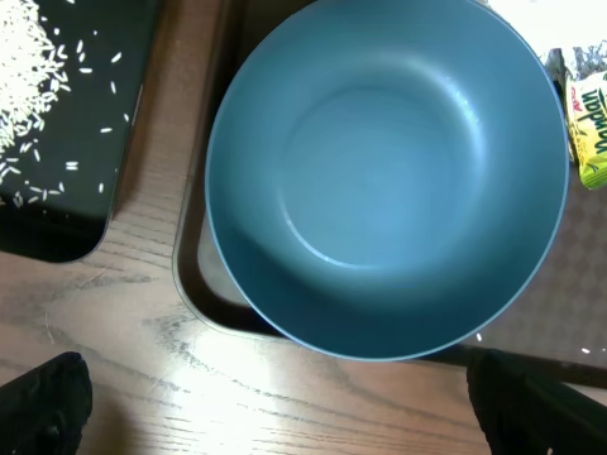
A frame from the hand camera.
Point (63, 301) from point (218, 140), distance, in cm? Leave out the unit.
15
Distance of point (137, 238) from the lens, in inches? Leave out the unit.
10
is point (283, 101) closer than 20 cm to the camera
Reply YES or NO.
NO
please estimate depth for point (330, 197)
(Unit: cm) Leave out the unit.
26
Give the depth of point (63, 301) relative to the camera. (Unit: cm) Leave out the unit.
25
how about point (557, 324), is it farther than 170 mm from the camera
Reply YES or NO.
YES
